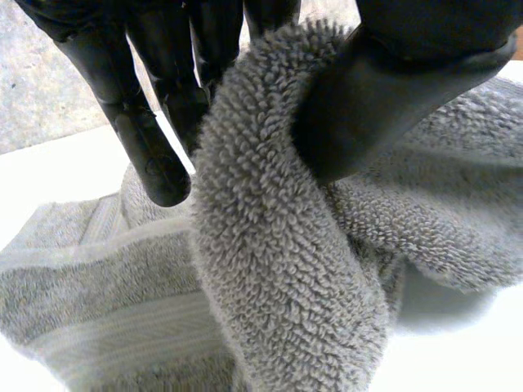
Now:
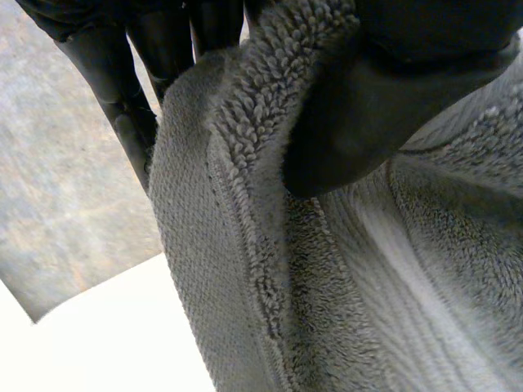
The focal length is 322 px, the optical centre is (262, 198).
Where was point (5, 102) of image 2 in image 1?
out of view
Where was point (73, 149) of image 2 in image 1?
out of view
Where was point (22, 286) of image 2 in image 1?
out of view
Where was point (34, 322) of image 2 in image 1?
out of view
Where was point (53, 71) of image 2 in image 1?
out of view
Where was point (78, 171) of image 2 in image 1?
out of view
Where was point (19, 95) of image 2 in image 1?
out of view
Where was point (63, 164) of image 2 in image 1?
out of view
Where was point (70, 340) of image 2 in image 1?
out of view
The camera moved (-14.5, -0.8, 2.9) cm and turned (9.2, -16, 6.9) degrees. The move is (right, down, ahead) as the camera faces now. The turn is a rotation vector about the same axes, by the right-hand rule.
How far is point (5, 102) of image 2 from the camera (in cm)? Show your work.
In image 1: out of view, so can't triangulate
Depth by eye ≈ 46.7 cm
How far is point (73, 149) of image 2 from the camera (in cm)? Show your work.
In image 1: out of view, so can't triangulate
Depth by eye ≈ 51.0 cm
